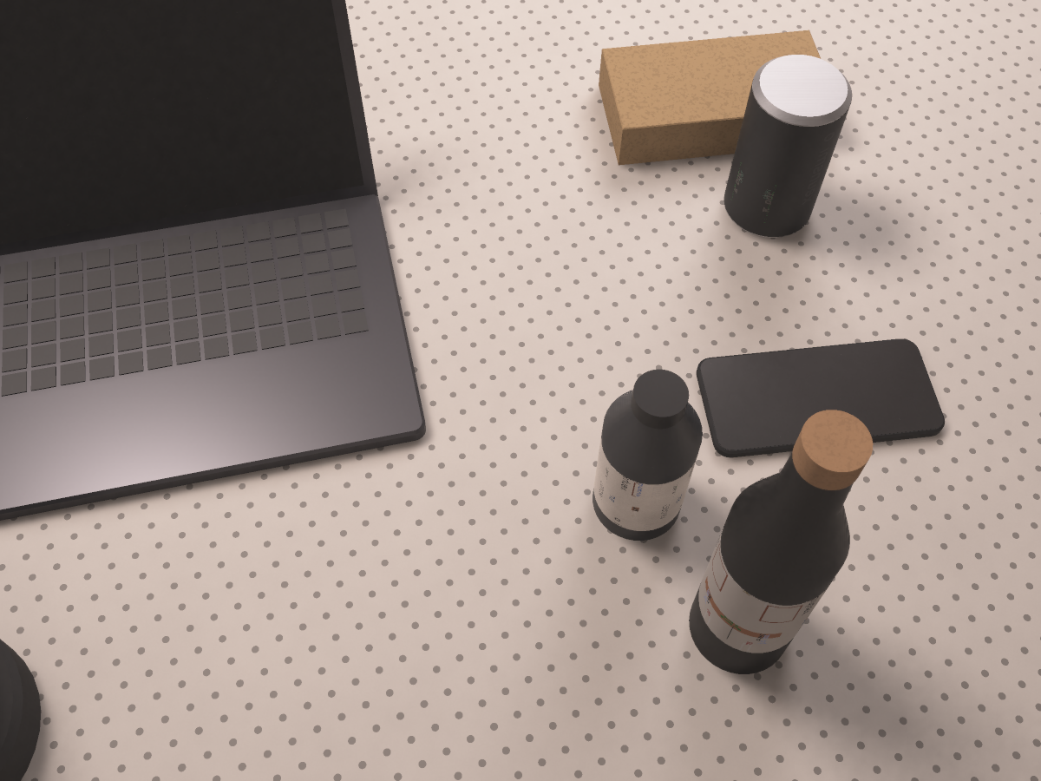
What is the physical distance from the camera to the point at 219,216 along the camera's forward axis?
31.56 inches

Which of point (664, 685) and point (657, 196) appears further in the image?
point (657, 196)

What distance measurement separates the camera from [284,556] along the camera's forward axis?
0.679m

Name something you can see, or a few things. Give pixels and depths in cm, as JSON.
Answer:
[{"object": "laptop", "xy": [188, 249], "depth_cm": 78.7}, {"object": "can", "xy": [786, 144], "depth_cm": 72.8}]

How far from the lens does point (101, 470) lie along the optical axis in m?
0.696

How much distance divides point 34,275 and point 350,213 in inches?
8.92

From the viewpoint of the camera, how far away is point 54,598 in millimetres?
664

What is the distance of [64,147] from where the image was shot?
0.744 metres

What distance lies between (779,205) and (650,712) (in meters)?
0.366

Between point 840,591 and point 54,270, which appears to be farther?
point 54,270

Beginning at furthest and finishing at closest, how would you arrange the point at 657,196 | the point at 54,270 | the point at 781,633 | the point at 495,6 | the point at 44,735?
the point at 495,6 → the point at 657,196 → the point at 54,270 → the point at 44,735 → the point at 781,633

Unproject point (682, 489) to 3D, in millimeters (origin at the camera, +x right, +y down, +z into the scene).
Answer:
(95, 58, 644)

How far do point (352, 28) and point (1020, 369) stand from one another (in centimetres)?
59.4

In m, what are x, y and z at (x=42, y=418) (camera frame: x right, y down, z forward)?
(-0.312, 0.018, 0.715)

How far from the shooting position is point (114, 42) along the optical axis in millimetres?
708

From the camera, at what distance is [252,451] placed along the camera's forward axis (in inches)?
27.70

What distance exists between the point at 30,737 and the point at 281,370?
0.875 ft

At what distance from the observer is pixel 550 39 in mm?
923
